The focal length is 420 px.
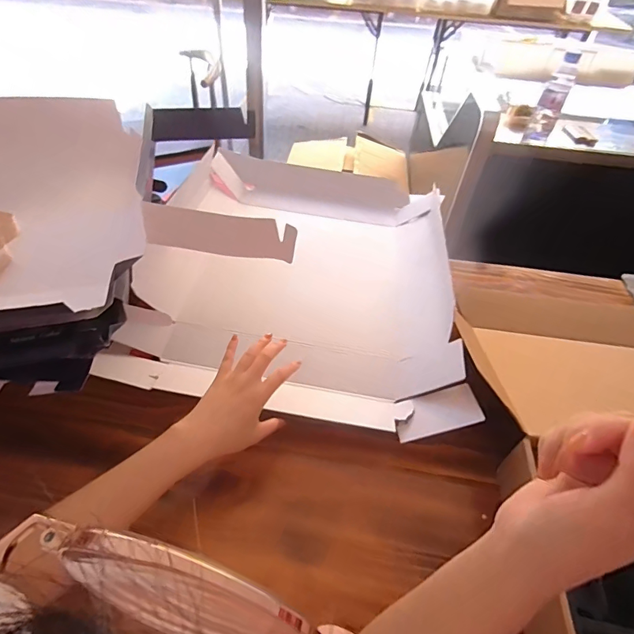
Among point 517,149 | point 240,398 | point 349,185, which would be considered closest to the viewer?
point 240,398

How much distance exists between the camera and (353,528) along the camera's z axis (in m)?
0.486

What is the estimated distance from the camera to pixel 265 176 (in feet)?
3.112

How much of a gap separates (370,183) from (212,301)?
18.96 inches

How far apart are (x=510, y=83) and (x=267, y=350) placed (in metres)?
1.387

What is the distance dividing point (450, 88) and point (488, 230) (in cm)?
78.3

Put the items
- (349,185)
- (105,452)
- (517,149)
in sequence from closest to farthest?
1. (105,452)
2. (349,185)
3. (517,149)

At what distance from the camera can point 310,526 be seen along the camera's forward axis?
1.578ft

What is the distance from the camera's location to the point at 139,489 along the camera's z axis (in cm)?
40.1

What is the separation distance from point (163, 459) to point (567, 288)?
76.6 cm

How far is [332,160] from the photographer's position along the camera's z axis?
207.5cm

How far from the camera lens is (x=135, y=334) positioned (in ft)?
1.729

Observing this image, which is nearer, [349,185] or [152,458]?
[152,458]

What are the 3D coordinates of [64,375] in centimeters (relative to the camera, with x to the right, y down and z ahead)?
(-30.0, 6.9, 48.0)

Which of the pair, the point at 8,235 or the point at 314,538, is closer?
the point at 314,538

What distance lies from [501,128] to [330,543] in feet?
3.867

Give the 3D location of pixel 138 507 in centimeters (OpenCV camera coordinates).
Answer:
(-17.4, 18.4, 40.0)

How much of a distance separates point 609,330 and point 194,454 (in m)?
0.731

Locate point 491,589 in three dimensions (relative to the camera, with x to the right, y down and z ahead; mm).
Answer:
(103, 162, 260)

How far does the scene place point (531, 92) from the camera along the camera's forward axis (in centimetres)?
134.7

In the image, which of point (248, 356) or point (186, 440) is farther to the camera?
point (248, 356)

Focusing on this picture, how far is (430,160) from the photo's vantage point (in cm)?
206.5

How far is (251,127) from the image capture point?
2.516 feet
